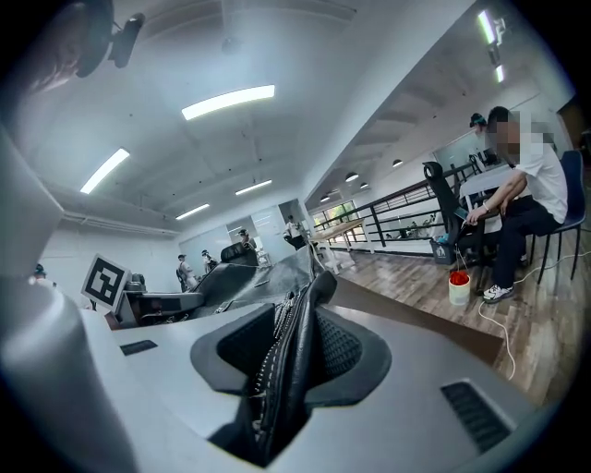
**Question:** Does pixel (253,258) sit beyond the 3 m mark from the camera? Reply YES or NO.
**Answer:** NO.

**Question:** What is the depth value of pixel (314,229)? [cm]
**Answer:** 576.8 cm.

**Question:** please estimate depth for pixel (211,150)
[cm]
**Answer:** 302.5 cm.

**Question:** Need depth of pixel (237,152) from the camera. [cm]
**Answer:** 362.0 cm.

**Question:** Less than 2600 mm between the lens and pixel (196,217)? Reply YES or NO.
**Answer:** NO.

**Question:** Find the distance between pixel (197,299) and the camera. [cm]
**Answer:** 18.8 cm.

